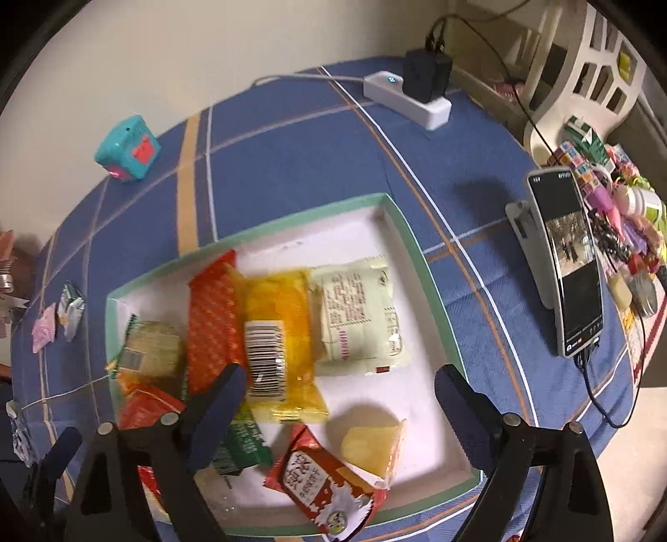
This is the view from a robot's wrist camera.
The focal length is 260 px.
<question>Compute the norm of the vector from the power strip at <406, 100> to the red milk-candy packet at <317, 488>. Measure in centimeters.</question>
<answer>Straight line: 37.7 cm.</answer>
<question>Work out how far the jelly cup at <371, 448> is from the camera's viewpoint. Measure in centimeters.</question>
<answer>I'd say 13.4 cm.</answer>
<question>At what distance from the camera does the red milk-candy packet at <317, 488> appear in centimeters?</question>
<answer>It's 12.5 cm away.</answer>
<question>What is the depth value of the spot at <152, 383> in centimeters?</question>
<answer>About 14.6 cm.</answer>
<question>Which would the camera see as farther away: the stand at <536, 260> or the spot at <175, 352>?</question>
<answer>The stand at <536, 260> is the farther one.</answer>
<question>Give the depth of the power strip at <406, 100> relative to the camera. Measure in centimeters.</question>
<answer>The camera is 23.2 cm from the power strip at <406, 100>.</answer>
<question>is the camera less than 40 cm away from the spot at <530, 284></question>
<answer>yes</answer>
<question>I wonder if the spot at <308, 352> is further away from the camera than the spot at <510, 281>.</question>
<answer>no</answer>
